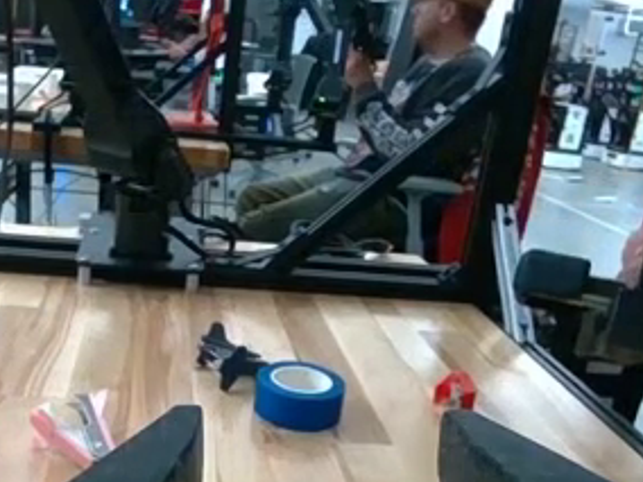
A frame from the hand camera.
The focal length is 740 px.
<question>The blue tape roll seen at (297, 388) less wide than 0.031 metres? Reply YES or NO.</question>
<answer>NO</answer>
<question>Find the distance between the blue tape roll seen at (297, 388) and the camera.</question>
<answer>0.525 metres</answer>
